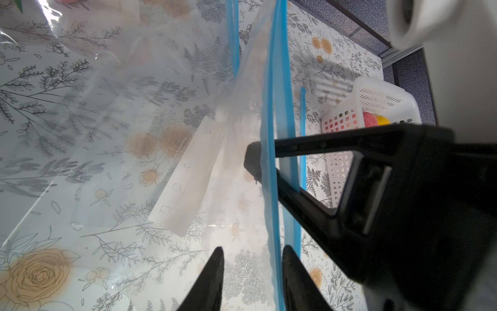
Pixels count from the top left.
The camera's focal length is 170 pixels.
I'd like the distance from the camera to the white perforated basket located at 378,97. Measure in cm. Just the number. 36.4
In which direction and by how much should the end effector translate sideways to align with the white perforated basket located at 378,97? Measure in cm. Just the number. Count left as positive. -26.7
How far above or below the gripper's pointing line is the white perforated basket located at 378,97 in the wrist camera image? Measure in cm. Just the number. Use signs: + is up. 2.2
